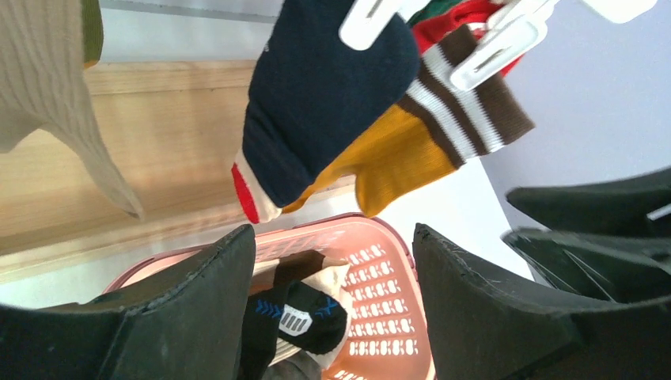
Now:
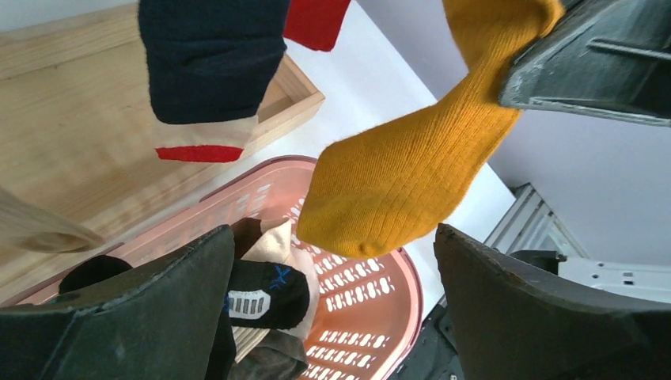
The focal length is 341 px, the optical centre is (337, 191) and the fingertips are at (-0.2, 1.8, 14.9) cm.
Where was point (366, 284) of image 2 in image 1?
[393, 341]
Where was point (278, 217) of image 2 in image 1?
[338, 258]
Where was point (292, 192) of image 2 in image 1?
[358, 243]
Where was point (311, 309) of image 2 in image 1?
[340, 344]
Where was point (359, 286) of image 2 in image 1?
[386, 340]
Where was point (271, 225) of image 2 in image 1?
[332, 263]
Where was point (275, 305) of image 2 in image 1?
[314, 329]
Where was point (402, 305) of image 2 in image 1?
[419, 370]
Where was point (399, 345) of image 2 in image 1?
out of view
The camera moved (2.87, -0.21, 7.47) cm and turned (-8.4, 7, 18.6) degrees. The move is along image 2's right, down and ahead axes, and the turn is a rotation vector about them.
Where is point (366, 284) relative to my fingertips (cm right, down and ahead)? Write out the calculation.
Same point in image 1: (393, 341)
Lens distortion: small
Corrected for the turn = (393, 341) rotated by (8.4, -7, -18.6) degrees = (384, 266)
Disparity in x = 384 − 366 = 18 px
Pixels from centre = 384 − 337 = 47 px
Depth = (focal length × move right − pixels from centre × move ahead) ÷ disparity = (341 × 2.87 − 47 × 7.47) ÷ 18 = (978.67 − 351.09) ÷ 18 = 627.58 ÷ 18 = 34.9 cm
Right of the camera = (x − centre x) × depth ÷ focal length = (366 − 337) × 34.9 ÷ 341 = 3.0 cm
Down from the camera = (y − centre y) × depth ÷ focal length = (284 − 191) × 34.9 ÷ 341 = 9.5 cm
From the fingertips = (right, down, depth) − fingertips = (3.0, 9.5, 34.9) − (-0.2, 1.8, 14.9) = (3.2, 7.7, 20.0) cm
Between the fingers? no
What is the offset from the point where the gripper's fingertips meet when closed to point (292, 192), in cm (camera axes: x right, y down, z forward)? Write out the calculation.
Same point in image 1: (358, 243)
Lens distortion: small
Corrected for the turn = (358, 243) rotated by (8.4, -7, -18.6) degrees = (324, 191)
Disparity in x = 324 − 292 = 32 px
Pixels from centre = 324 − 337 = -13 px
Depth = (focal length × move right − pixels from centre × move ahead) ÷ disparity = (341 × 2.87 − (-13) × 7.47) ÷ 32 = (978.67 − (-97.11)) ÷ 32 = 1075.78 ÷ 32 = 33.6 cm
Right of the camera = (x − centre x) × depth ÷ focal length = (292 − 337) × 33.6 ÷ 341 = -4.4 cm
Down from the camera = (y − centre y) × depth ÷ focal length = (192 − 191) × 33.6 ÷ 341 = 0.1 cm
From the fingertips = (right, down, depth) − fingertips = (-4.4, 0.1, 33.6) − (-0.2, 1.8, 14.9) = (-4.2, -1.7, 18.7) cm
Between the fingers? no
